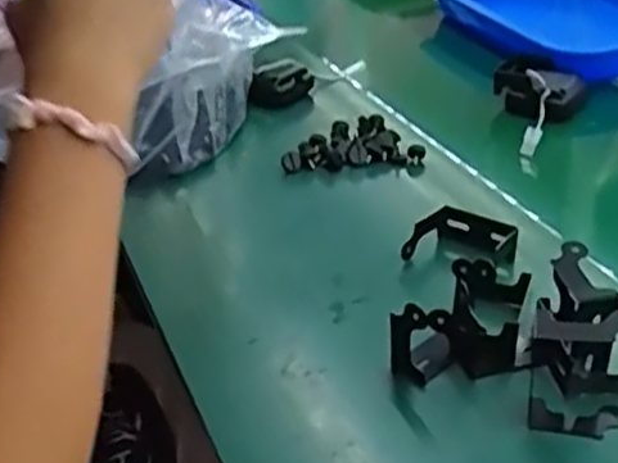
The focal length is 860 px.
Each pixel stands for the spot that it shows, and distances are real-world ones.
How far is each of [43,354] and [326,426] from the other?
15.3cm

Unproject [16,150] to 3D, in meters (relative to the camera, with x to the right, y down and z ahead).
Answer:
(-0.140, -0.039, 0.423)

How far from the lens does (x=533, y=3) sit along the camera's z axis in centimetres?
118.6

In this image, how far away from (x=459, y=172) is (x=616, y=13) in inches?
24.40

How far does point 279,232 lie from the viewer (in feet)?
2.347

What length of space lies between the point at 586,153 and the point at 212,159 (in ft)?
1.158

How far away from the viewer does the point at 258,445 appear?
17.79 inches

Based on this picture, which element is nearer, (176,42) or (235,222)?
(176,42)

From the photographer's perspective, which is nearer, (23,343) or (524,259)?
(23,343)

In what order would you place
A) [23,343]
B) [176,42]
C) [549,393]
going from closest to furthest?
[23,343]
[549,393]
[176,42]

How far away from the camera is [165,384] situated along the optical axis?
0.800 metres

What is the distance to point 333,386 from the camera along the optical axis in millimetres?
496

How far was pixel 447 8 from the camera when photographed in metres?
1.184

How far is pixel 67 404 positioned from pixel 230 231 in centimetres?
33.8

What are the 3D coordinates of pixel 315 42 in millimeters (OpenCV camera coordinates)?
(15, -441, 2026)

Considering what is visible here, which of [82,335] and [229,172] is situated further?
[229,172]

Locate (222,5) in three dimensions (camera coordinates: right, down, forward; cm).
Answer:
(-6.2, -16.3, 62.8)

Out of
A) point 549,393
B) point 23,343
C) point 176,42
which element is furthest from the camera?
point 176,42

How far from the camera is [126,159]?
17.71 inches

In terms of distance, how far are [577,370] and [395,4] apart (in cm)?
102.1

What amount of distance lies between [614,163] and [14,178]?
1.927ft

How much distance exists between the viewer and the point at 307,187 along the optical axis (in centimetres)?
73.4

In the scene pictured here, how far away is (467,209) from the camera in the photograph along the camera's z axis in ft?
2.005
